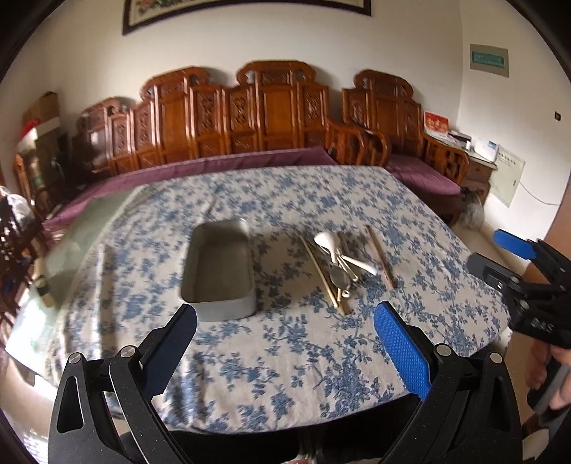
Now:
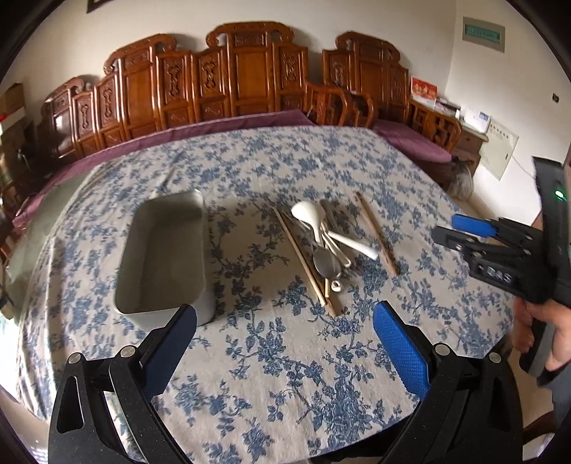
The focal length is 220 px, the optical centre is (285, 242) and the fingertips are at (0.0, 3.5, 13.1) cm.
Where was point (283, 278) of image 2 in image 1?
[307, 288]
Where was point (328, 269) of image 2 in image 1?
[341, 282]
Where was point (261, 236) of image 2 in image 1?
[291, 257]
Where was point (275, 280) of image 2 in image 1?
[301, 289]
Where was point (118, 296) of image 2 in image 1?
[183, 294]
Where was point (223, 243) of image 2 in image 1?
[262, 260]
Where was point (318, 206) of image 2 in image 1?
[335, 236]
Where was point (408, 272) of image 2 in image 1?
[403, 287]
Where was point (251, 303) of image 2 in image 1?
[283, 304]
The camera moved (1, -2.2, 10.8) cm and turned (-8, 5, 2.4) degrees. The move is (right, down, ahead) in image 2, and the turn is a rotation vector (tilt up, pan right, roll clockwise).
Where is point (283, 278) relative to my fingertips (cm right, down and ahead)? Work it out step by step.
In image 1: (307, 288)
Lens distortion: small
Without the rotation = (307, 288) rotated by (8, -5, -2.4) degrees = (289, 256)
Disparity in y = 256 - 278 = -22 px
Pixels from centre = 256 - 242 = 14 px
Depth = (focal length * move down - pixels from centre * move ahead) / disparity = (220 * (-2.2) - 14 * 10.8) / (-22) = (-484 - 151.2) / (-22) = -635.2 / (-22) = 28.9 cm
Right of the camera = (x - centre x) * depth / focal length = (283 - 285) * 28.9 / 220 = -0.3 cm
Down from the camera = (y - centre y) * depth / focal length = (278 - 242) * 28.9 / 220 = 4.7 cm
From the fingertips = (right, down, depth) - fingertips = (-0.3, 4.7, 28.9) - (0.0, 3.5, 13.1) = (-0.3, 1.2, 15.8) cm
Between the fingers? no
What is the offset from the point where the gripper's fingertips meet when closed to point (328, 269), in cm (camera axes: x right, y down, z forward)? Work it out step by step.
In image 1: (341, 282)
Lens distortion: small
Without the rotation = (341, 282) rotated by (8, -5, -2.4) degrees = (321, 249)
Disparity in y = 249 - 269 = -20 px
Pixels from centre = 249 - 242 = 7 px
Depth = (focal length * move down - pixels from centre * move ahead) / disparity = (220 * (-2.2) - 7 * 10.8) / (-20) = (-484 - 75.6) / (-20) = -559.6 / (-20) = 28.0 cm
Right of the camera ~ 5.7 cm
Down from the camera ~ 3.5 cm
From the fingertips = (right, down, depth) - fingertips = (5.7, 3.5, 28.0) - (0.0, 3.5, 13.1) = (5.7, 0.0, 14.9) cm
Between the fingers? no
